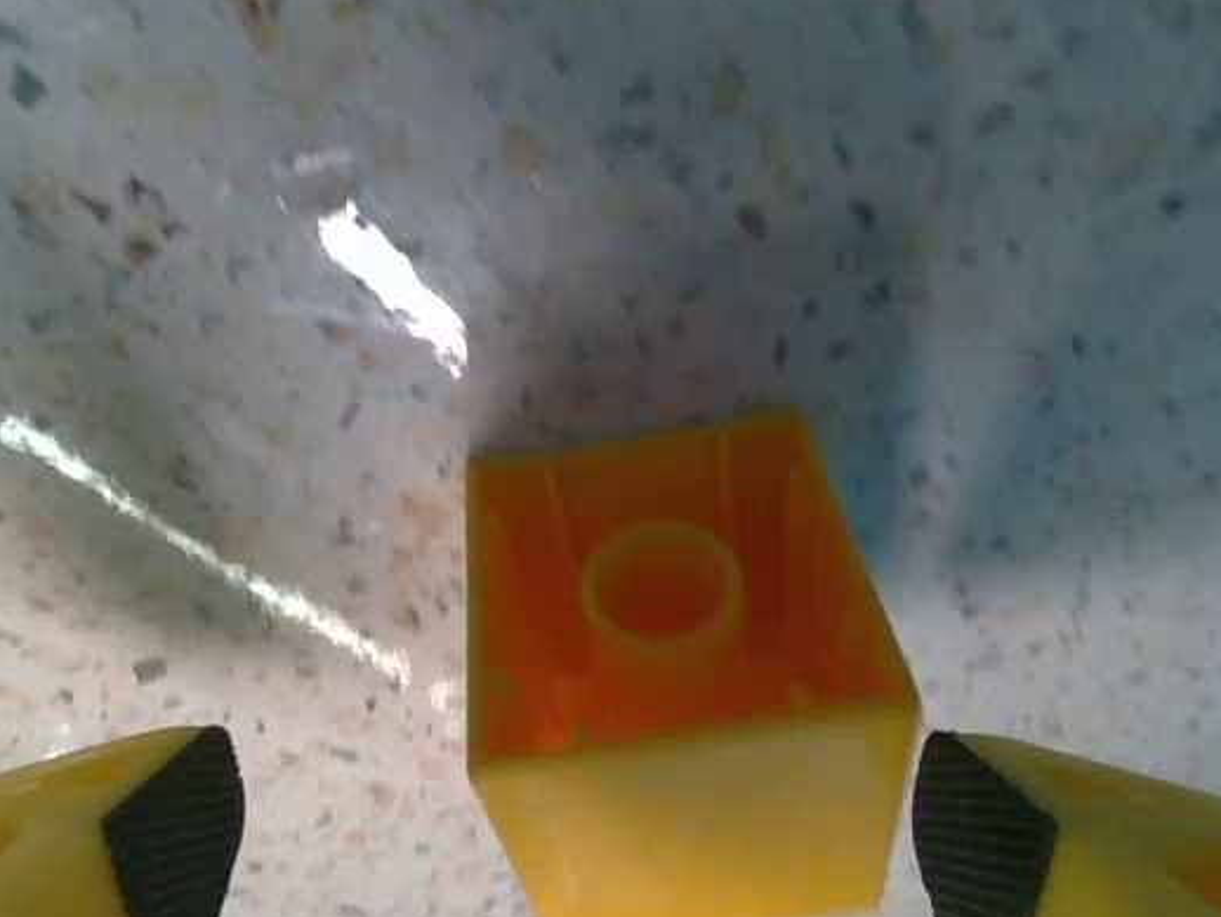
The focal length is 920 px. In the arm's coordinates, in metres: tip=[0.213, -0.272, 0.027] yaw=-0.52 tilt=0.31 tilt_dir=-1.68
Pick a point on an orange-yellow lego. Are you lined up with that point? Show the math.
Orange-yellow lego: at (696, 706)
Spot straight below the gripper: (575, 776)
Gap right in the picture ≈ 0.008 m
Gap up in the picture ≈ 0.030 m
Picture right, in the arm's axes = (cos(yaw), sin(yaw)) = (cos(-0.52), sin(-0.52)) = (0.868, -0.497)
Picture up, in the arm's axes = (-sin(yaw), cos(yaw)) = (0.497, 0.868)
Move = gap right * picture right + gap up * picture up = 0.008 * (0.868, -0.497) + 0.030 * (0.497, 0.868) = (0.022, 0.022) m
New position = tip + move = (0.213, -0.272) + (0.022, 0.022) = (0.235, -0.250) m
Distance to move = sqrt(0.022^2 + 0.022^2) = 0.031 m
Lined up (within 0.02 m)? 0.031 >= 0.02, so no
